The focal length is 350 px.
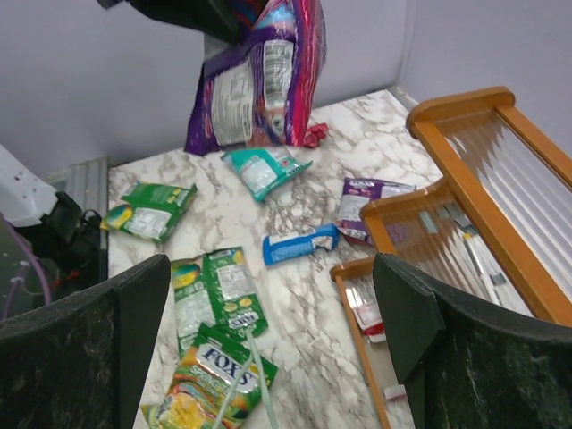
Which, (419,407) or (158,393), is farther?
(158,393)

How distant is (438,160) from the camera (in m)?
0.312

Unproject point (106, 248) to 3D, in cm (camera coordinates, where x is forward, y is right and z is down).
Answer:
(65.5, -33.9, 6.1)

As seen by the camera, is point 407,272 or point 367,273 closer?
point 407,272

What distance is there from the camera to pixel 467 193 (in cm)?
28.1

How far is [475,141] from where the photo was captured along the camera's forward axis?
0.328 m

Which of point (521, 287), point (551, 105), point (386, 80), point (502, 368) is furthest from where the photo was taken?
point (386, 80)

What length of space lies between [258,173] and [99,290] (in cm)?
60.6

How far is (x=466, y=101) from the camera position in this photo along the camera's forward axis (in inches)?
13.33

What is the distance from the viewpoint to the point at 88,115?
0.746 m

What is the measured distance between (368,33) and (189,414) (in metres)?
0.815

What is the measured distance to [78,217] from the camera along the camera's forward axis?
580 millimetres

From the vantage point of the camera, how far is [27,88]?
26.48 inches

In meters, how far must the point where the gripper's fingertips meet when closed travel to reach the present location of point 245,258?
0.472

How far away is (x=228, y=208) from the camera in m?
0.691

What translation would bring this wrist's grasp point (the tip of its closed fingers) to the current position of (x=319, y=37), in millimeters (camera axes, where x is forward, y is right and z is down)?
(58, 26, -124)

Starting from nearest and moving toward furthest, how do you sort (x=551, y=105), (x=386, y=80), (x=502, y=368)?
(x=502, y=368), (x=551, y=105), (x=386, y=80)

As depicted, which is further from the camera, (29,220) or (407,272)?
(29,220)

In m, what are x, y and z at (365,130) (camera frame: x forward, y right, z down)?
(0.797, 0.178, -0.193)

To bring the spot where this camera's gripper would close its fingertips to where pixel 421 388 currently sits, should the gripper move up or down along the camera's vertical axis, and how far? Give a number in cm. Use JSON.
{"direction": "down", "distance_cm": 3.1}

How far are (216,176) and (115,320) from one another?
26.41 inches

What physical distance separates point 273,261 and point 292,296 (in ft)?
0.219

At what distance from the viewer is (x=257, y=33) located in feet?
0.644

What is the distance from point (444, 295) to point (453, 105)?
300mm

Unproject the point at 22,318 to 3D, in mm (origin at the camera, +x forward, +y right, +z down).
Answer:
(81, -62, 24)

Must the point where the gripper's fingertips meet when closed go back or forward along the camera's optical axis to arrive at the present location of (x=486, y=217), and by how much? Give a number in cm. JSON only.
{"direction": "forward", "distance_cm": 11.6}

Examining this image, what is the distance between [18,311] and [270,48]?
65.2 centimetres
